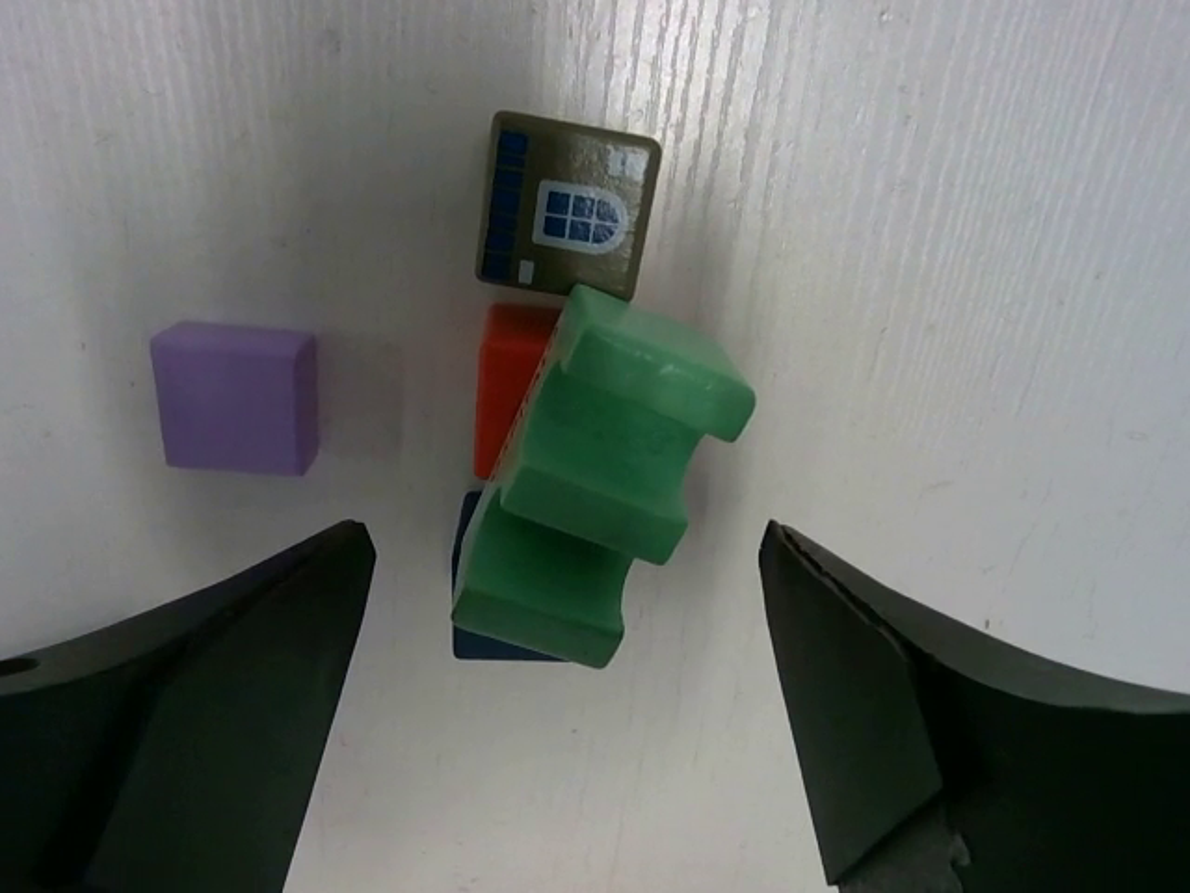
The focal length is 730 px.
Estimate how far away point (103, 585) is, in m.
0.19
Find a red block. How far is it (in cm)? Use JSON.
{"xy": [517, 333], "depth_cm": 14.3}
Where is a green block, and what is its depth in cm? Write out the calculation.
Position in the image: (634, 386)
Endpoints: (533, 392), (689, 458)
Apparent size = sqrt((689 - 533)**2 + (458 - 392)**2) = 169 px
Physical size ~ 2.9 cm
Depth = focal length * physical size / apparent size = 730 * 2.9 / 169 = 12.5 cm
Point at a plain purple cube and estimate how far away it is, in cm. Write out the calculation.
Position in the image: (237, 386)
Endpoints: (234, 326), (234, 469)
Apparent size = 469 - 326 = 143 px
Physical size ~ 3.1 cm
Depth = focal length * physical size / apparent size = 730 * 3.1 / 143 = 15.8 cm
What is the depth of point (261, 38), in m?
0.14
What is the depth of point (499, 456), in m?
0.14
